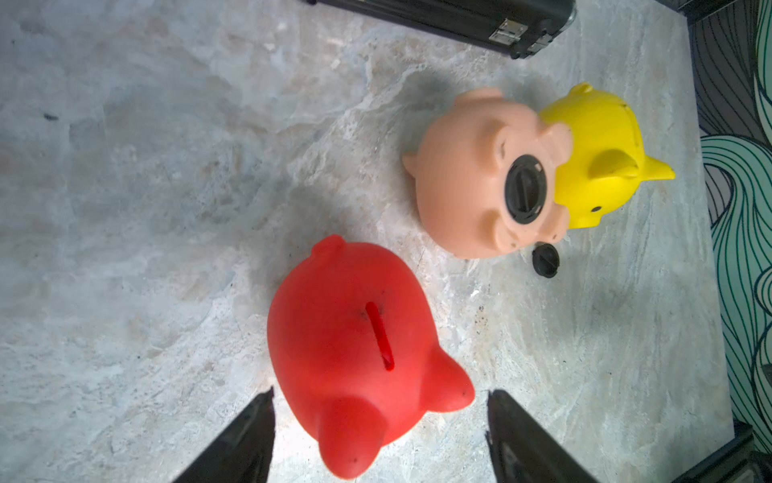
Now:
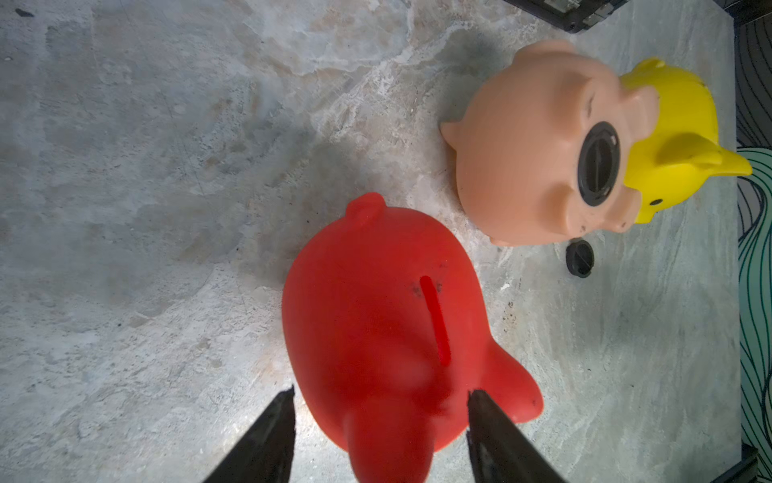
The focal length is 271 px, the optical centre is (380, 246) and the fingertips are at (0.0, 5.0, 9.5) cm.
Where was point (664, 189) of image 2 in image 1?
[601, 197]
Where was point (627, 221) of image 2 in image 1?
[557, 234]
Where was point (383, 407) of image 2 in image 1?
[341, 404]
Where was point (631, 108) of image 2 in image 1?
[548, 141]
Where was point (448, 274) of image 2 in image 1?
[390, 298]
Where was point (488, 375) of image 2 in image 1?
[429, 375]
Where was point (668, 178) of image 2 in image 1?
[604, 187]
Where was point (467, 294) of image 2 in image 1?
[410, 310]
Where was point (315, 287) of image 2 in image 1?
[289, 316]
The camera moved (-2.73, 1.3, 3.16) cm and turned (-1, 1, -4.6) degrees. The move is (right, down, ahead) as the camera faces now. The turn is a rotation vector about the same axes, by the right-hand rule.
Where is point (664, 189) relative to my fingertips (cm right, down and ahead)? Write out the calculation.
Match in image 1: (601, 197)
Lens distortion: small
Corrected for the turn = (601, 197) rotated by (1, -1, 4.6) degrees = (597, 210)
Parallax in x = 597 - 664 = -67 px
Pixels from centre = 597 - 380 = 217 px
Depth = (focal length * move right - pixels from centre * move ahead) / parallax = (271 * (-2.73) - 217 * 3.16) / (-67) = (-739.83 - 685.72) / (-67) = -1425.55 / (-67) = 21.3 cm
Right of the camera ~ 22.5 cm
Down from the camera ~ -4.2 cm
Offset = (right, down, depth) - fingertips = (22.5, -4.2, 21.3) - (0.0, 5.0, 9.5) = (22.5, -9.2, 11.8) cm
Between the fingers? no
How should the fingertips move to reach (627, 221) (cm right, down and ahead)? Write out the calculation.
Match in image 1: (557, 234)
Lens distortion: small
Corrected for the turn = (557, 234) rotated by (1, -1, 4.6) degrees = (551, 243)
Parallax in x = 551 - 627 = -76 px
Pixels from centre = 551 - 380 = 171 px
Depth = (focal length * move right - pixels from centre * move ahead) / parallax = (271 * (-2.73) - 171 * 3.16) / (-76) = (-739.83 - 540.36) / (-76) = -1280.19 / (-76) = 16.8 cm
Right of the camera = (x - centre x) * depth / focal length = (627 - 380) * 16.8 / 271 = 15.3 cm
Down from the camera = (y - centre y) * depth / focal length = (221 - 246) * 16.8 / 271 = -1.5 cm
Offset = (right, down, depth) - fingertips = (15.3, -1.5, 16.8) - (0.0, 5.0, 9.5) = (15.3, -6.5, 7.3) cm
Between the fingers? no
